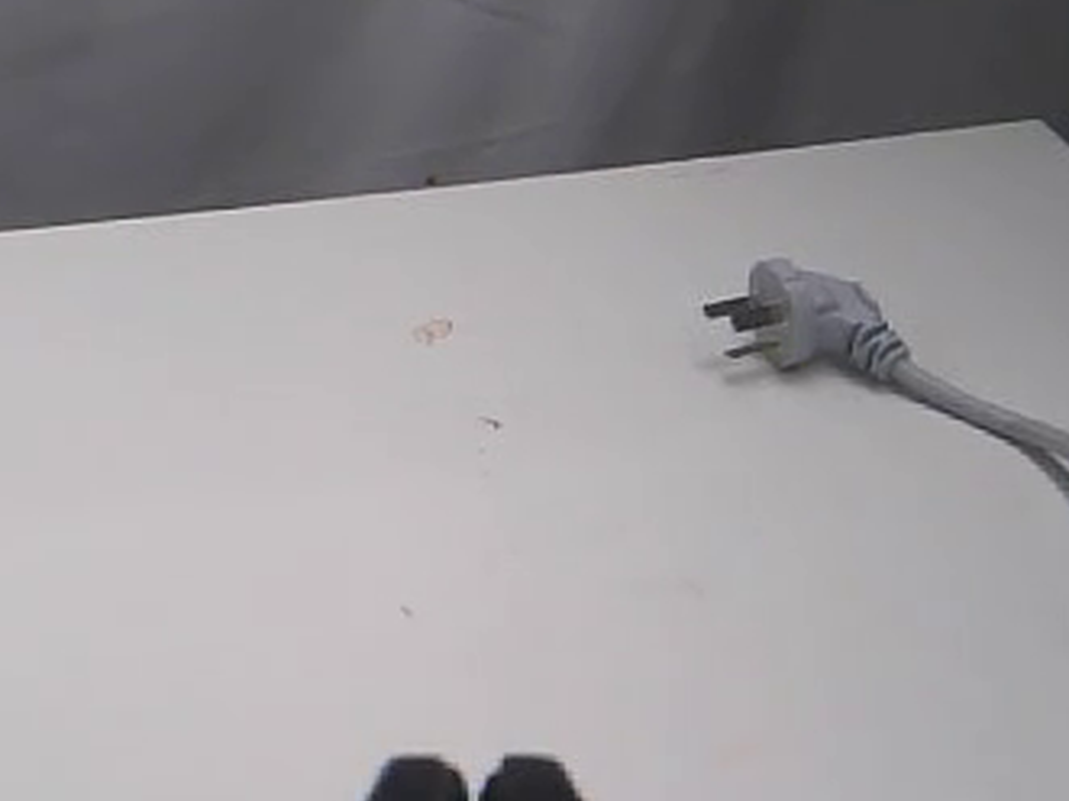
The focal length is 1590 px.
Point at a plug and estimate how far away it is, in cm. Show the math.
Position in the image: (799, 314)
Edges: (723, 301), (903, 340)
Size in the image = √((903 - 723)² + (340 - 301)²) = 184 px
Real size ≈ 5.8 cm
Distance = focal length · real size / size in the image = 1590 · 5.8 / 184 = 50.1 cm
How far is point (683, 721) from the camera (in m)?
0.39
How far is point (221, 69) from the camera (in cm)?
92.3
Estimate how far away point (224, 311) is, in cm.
59.1
